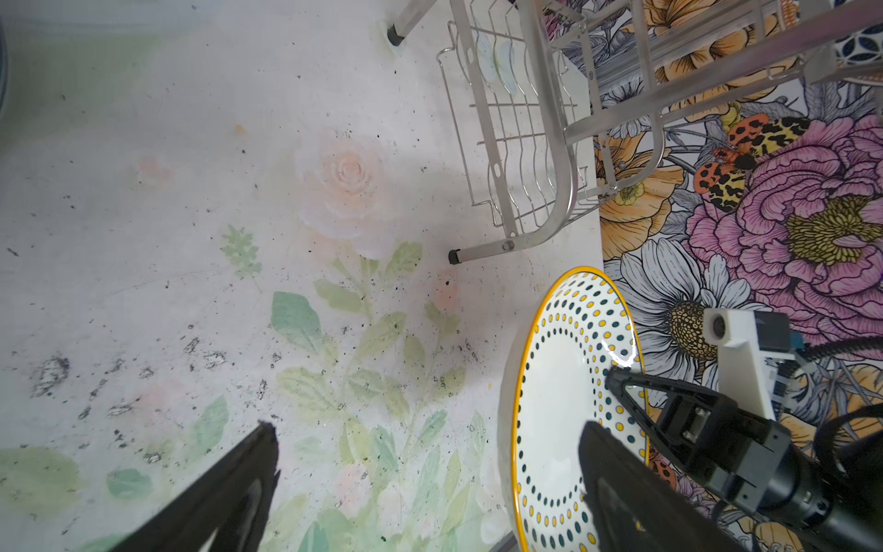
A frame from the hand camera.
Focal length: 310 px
How much more forward travel do the fingers need to be level with the dotted plate near (581, 338)? around 15.3 centimeters
What lateral correction lines the TCP up with the dotted plate near (581, 338)? 13.4 centimeters right
